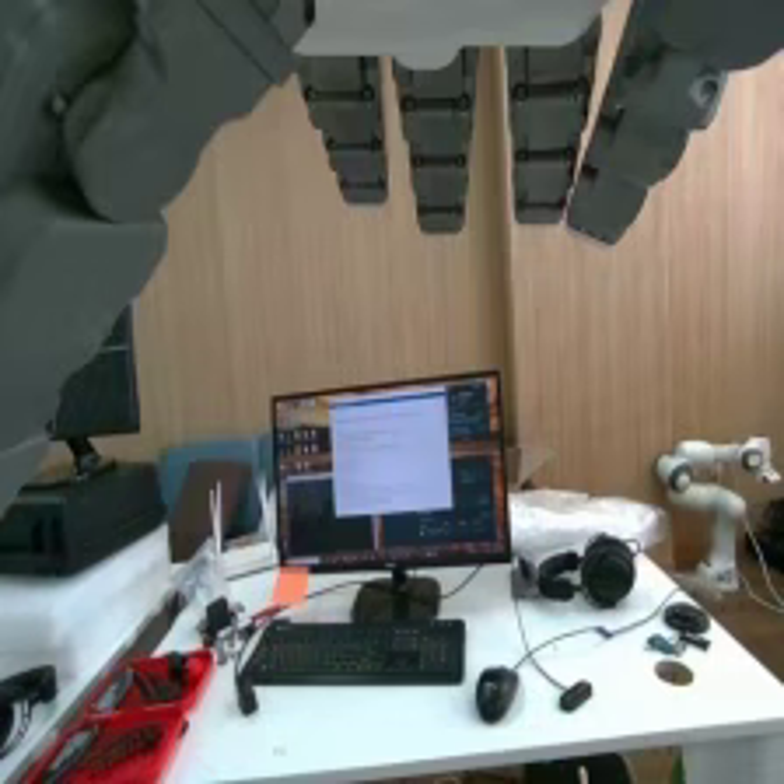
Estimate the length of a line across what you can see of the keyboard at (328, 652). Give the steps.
True size ≈ 43.3 cm
Edge pixels: (253, 652), (463, 652)
Size in the image = 463 - 253 = 210 px
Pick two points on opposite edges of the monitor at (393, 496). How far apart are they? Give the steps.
True size ≈ 52.4 cm
Edge pixels: (279, 504), (506, 490)
Size in the image = sqrt((506 - 279)^2 + (504 - 490)^2) = 227 px
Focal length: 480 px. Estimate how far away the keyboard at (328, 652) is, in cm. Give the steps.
Depth = focal length * true size / size in the image = 480 * 43.3 / 210 = 99.0 cm
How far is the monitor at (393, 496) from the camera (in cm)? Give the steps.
Depth = focal length * true size / size in the image = 480 * 52.4 / 227 = 110.8 cm
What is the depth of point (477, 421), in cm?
106.2
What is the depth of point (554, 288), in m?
2.44
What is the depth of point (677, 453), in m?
2.44
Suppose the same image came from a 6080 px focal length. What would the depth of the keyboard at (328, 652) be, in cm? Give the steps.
Depth = focal length * true size / size in the image = 6080 * 43.3 / 210 = 1253.6 cm
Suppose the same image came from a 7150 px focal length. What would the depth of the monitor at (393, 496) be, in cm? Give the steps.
Depth = focal length * true size / size in the image = 7150 * 52.4 / 227 = 1650.5 cm
